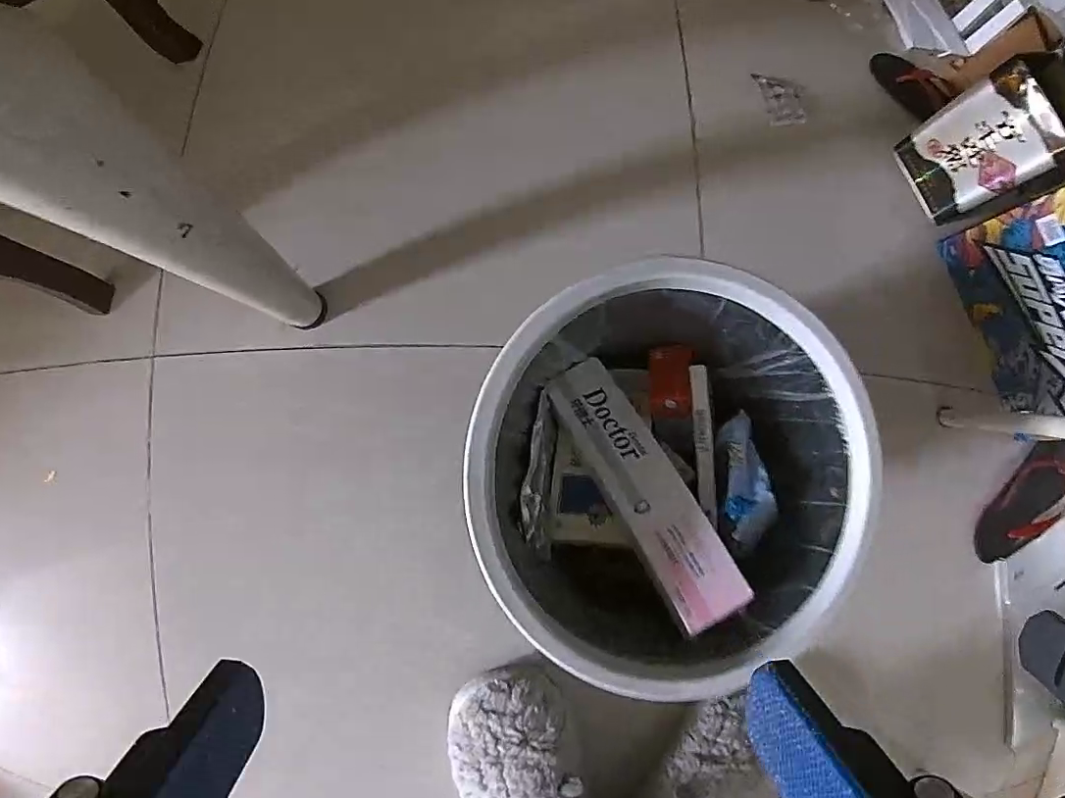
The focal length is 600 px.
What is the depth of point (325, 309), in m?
0.553
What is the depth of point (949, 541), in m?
0.556
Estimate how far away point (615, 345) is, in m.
0.397
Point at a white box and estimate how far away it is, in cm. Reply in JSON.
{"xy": [679, 544], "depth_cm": 34.0}
